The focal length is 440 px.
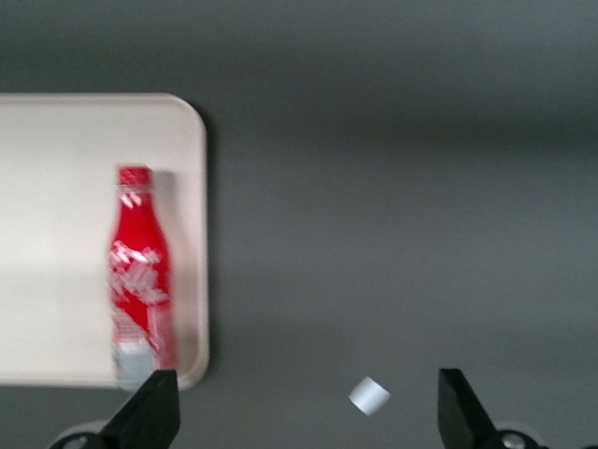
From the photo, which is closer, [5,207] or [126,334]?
[126,334]

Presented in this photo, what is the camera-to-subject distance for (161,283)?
39.1 cm

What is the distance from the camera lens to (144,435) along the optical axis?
0.389 feet

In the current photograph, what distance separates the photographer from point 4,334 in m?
0.45

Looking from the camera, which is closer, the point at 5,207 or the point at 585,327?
the point at 585,327

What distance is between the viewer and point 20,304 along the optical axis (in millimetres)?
443

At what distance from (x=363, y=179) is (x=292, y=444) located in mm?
260

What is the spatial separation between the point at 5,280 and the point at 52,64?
211mm

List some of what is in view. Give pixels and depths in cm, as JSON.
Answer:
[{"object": "tray", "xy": [39, 237], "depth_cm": 43.9}]

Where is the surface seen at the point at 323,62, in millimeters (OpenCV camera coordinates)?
(22, -149, 406)

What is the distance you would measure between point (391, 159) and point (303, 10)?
159mm

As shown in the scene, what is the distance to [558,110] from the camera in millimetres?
386

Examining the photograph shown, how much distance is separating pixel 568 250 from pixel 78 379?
48.0 centimetres

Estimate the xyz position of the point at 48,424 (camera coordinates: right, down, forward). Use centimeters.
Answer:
(-24.2, 19.4, 44.4)

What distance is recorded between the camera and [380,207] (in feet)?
1.33

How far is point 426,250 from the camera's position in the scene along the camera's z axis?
15.81 inches

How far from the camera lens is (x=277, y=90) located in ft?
1.35
